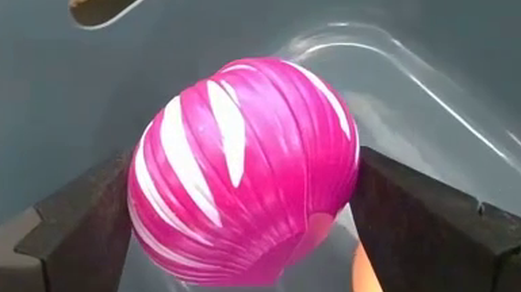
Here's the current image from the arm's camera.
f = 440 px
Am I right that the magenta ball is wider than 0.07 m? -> no
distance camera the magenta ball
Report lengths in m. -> 0.079 m
